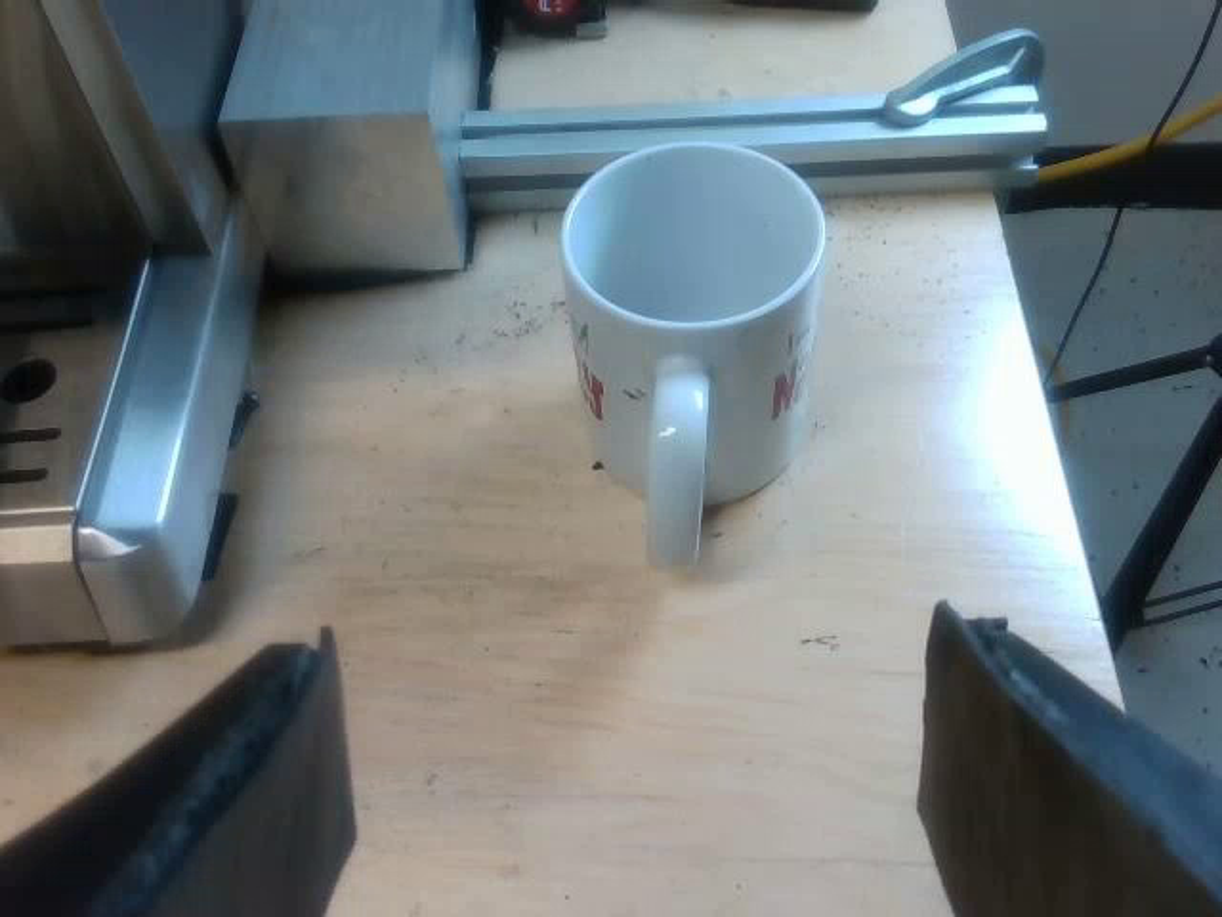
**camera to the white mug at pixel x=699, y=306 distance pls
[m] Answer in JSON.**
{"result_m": 0.427}

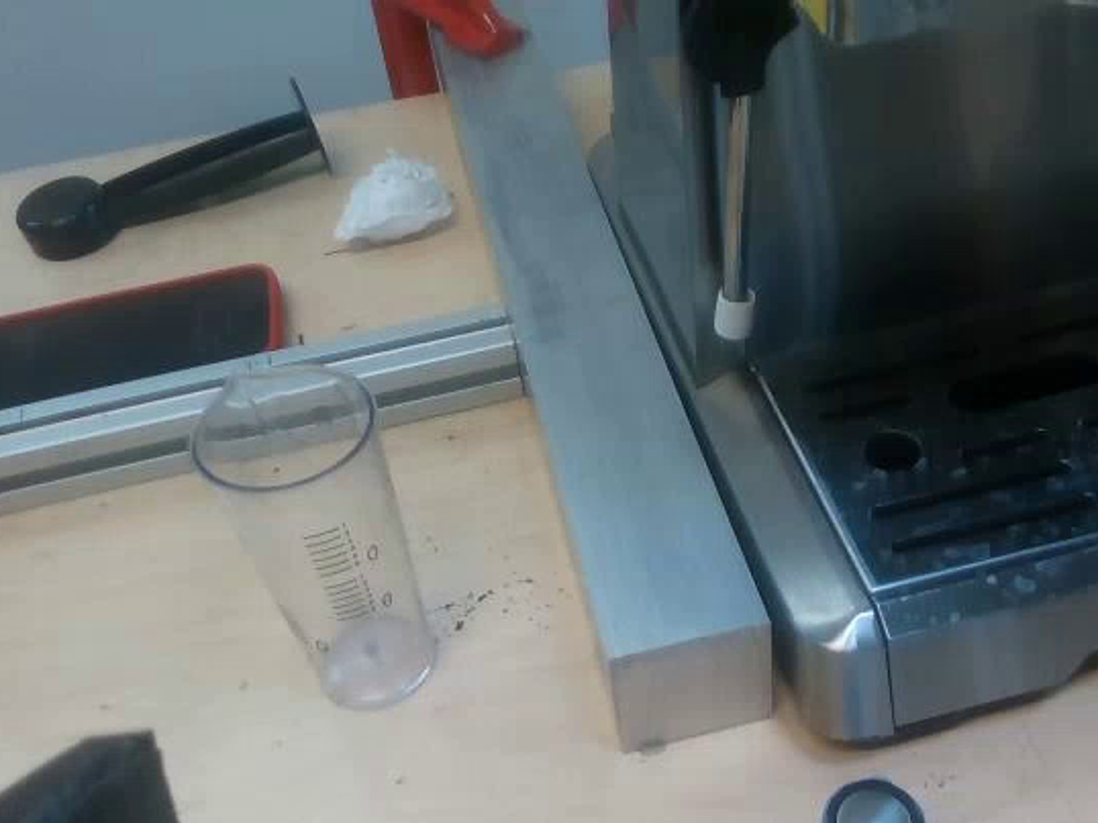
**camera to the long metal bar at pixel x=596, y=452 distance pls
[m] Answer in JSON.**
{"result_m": 0.426}

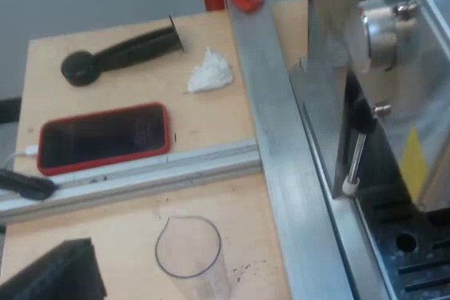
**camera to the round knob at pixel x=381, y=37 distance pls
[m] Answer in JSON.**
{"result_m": 0.250}

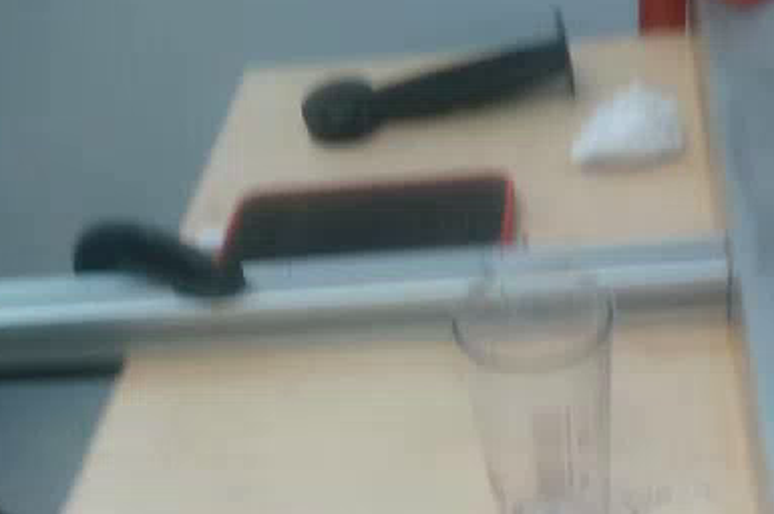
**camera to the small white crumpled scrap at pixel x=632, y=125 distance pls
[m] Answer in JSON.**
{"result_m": 0.636}

